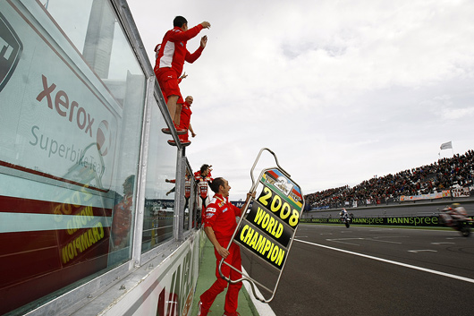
Nearer to camera: the 2008 world champion sign seen at column 269, row 222, or the red trousers seen at column 223, row 283?
a: the red trousers
b: the 2008 world champion sign
Answer: b
The glass panel seen at column 159, row 186 — depth?
a: 10.0 feet
b: 7.0 feet
Answer: a
Which is closest to the camera between point column 35, row 158 and the red racing suit seen at column 224, row 234?
a: point column 35, row 158
b: the red racing suit seen at column 224, row 234
Answer: a
How far does point column 289, row 226 lie from the point of view of this shot?
a: 15.1 feet
b: 21.6 feet
c: 30.8 feet
d: 10.6 feet
Answer: d
Give the depth of point column 282, row 203 relative to the camera.
a: 1.7 feet
b: 10.7 feet
c: 3.1 feet
d: 5.8 feet
Answer: b
Work out how far point column 100, row 262 is from the camera's viewpoint.
a: 26.5 feet
b: 12.9 feet
c: 6.2 feet
d: 54.8 feet
Answer: c
Find the distance between the red racing suit seen at column 224, row 234 and point column 35, row 158.
a: 34.8 feet
b: 10.2 feet
c: 15.3 feet
d: 23.1 feet
Answer: b
